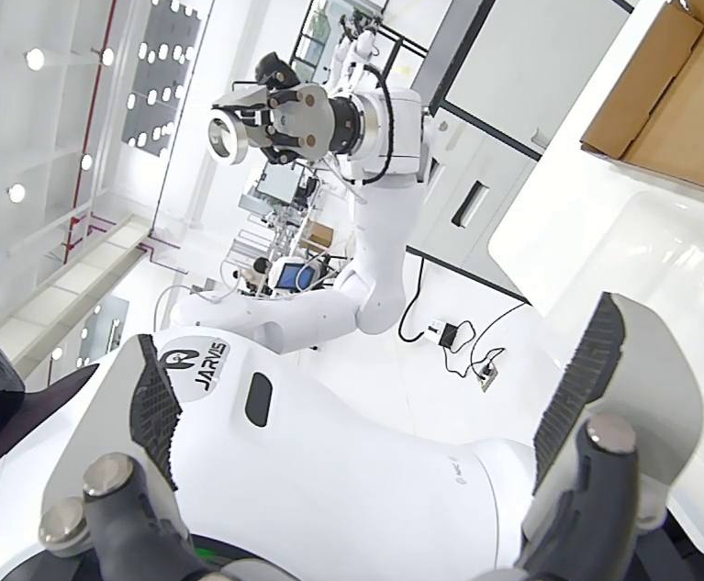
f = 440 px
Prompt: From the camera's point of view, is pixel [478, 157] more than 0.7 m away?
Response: Yes.

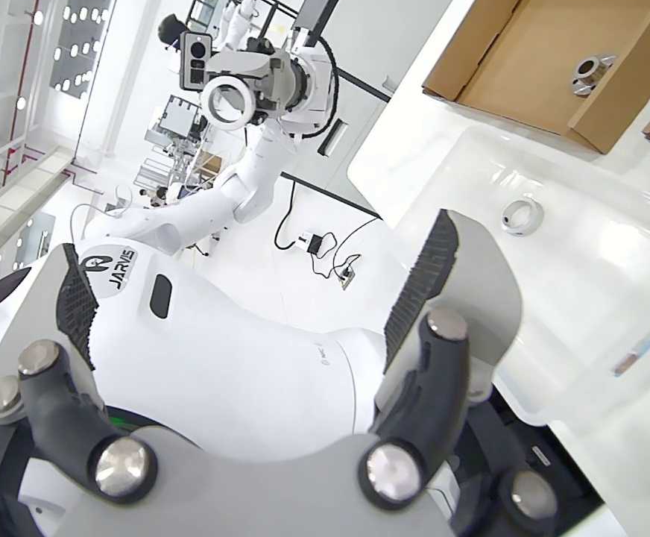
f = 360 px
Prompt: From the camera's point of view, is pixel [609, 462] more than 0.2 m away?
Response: Yes.

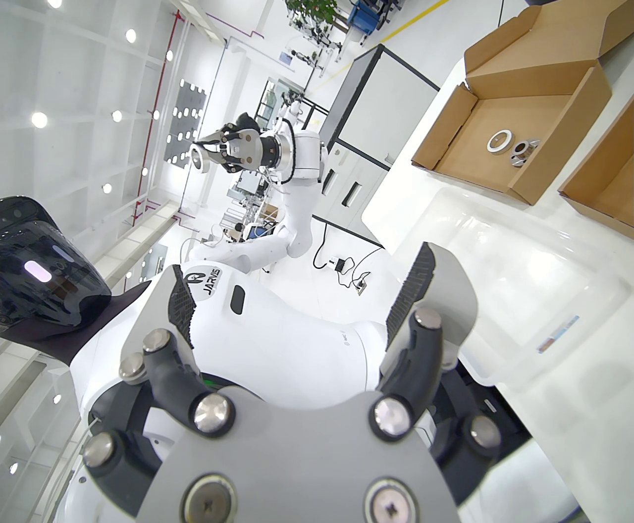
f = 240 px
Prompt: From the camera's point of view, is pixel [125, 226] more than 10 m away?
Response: No.

